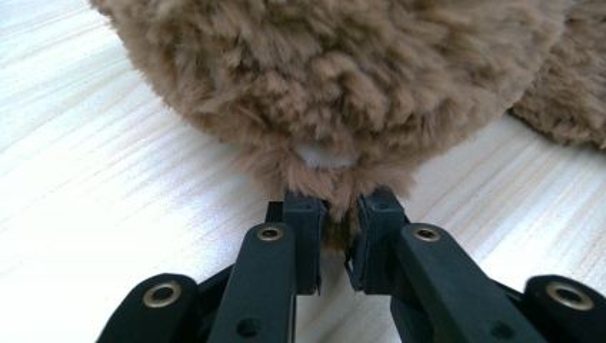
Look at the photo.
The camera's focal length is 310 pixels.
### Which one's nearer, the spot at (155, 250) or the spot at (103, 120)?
The spot at (155, 250)

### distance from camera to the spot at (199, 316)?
2.4 in

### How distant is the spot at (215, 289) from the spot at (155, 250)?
2.1 in

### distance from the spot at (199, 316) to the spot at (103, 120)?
4.5 in

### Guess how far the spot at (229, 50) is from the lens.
2.5 in

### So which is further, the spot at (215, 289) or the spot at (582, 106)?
The spot at (582, 106)

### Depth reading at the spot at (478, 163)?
4.9 in

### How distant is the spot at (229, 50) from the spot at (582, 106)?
5.1 in

